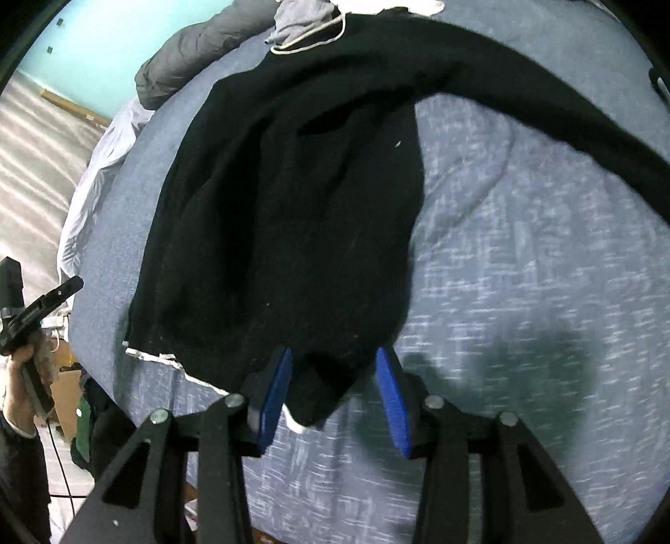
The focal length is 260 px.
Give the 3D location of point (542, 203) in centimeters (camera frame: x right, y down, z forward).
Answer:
(15.1, -6.1, 13.2)

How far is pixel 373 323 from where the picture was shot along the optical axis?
0.157 metres

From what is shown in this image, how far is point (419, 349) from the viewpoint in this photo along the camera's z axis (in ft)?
0.477

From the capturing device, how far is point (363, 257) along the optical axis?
0.171 metres

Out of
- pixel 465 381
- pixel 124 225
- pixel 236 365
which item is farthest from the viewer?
pixel 124 225

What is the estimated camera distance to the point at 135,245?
0.382 m

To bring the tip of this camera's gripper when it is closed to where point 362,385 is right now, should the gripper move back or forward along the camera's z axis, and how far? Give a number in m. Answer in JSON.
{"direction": "forward", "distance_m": 0.021}

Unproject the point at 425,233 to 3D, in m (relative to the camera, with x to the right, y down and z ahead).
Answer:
(0.064, -0.038, 0.169)

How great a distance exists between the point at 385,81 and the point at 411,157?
0.361 ft

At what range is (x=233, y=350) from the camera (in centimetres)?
18.5

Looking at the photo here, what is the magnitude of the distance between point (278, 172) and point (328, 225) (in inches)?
3.18

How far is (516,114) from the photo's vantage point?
14.8cm

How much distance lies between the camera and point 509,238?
0.140m

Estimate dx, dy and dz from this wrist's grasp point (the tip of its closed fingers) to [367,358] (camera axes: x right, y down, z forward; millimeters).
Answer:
(20, 7, 24)

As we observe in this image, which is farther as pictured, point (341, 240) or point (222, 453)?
point (341, 240)

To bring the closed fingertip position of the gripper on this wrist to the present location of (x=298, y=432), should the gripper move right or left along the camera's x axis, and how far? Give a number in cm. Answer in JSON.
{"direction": "left", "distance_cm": 2.5}

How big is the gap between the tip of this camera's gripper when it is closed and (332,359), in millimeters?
28

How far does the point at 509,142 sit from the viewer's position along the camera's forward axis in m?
0.153

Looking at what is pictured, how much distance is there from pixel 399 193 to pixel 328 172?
6.3 cm

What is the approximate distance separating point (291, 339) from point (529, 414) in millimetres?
159

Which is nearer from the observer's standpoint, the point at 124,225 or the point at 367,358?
the point at 367,358

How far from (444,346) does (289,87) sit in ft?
1.110

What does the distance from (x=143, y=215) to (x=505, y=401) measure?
0.600 m

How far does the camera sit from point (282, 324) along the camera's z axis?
0.173 metres

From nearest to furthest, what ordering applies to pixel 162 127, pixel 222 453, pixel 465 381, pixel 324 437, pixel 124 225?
1. pixel 222 453
2. pixel 465 381
3. pixel 324 437
4. pixel 124 225
5. pixel 162 127

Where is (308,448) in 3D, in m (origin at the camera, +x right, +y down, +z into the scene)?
(-0.017, 0.110, 0.151)

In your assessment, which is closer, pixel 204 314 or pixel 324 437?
pixel 324 437
